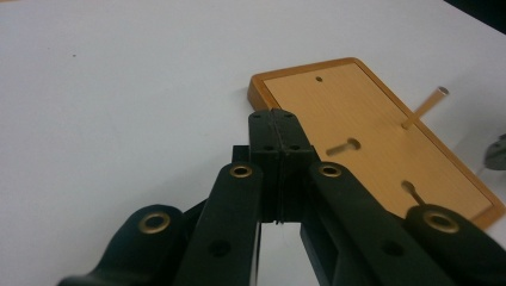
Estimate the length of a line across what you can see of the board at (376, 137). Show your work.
Real size ≈ 18.3 cm
Opposite edges: (286, 69), (490, 224)
Size in pixels = √((490 − 286)² + (224 − 69)²) = 256 px
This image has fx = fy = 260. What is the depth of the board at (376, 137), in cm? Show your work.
Distance = focal length × real size ÷ size in pixels = 260 × 18.3 ÷ 256 = 18.6 cm
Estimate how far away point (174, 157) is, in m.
0.174
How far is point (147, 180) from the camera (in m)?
0.161
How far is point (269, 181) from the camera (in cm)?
8.4
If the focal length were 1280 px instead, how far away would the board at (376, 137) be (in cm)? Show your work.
Distance = focal length × real size ÷ size in pixels = 1280 × 18.3 ÷ 256 = 91.5 cm
